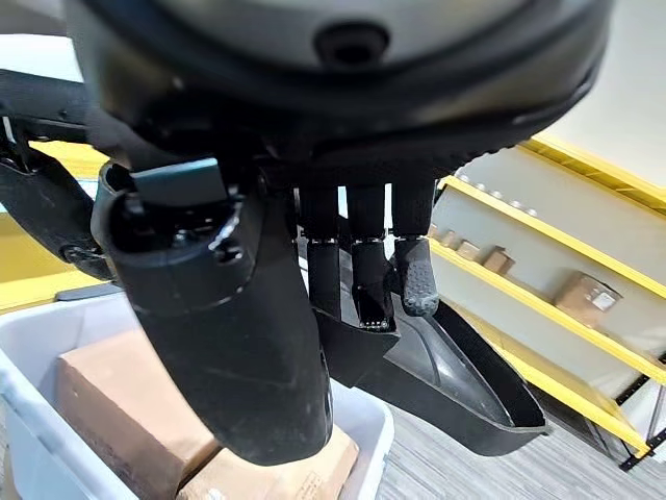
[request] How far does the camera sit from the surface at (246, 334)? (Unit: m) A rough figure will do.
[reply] Approx. 0.07 m.
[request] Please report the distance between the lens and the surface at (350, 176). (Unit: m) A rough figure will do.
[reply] Approx. 0.10 m.
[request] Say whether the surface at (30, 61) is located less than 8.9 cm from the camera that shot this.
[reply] No.
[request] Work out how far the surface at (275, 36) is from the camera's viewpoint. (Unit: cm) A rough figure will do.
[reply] Approx. 4 cm.
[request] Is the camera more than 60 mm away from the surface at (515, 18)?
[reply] No.
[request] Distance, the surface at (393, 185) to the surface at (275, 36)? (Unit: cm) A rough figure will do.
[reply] Approx. 8 cm.
